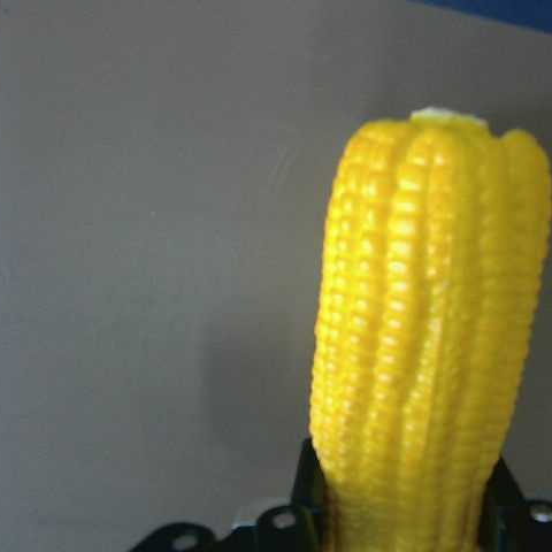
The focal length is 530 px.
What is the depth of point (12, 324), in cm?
14.8
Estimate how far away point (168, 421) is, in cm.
15.8
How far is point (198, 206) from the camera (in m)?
0.148
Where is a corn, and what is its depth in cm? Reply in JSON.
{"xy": [441, 206], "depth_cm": 10.8}
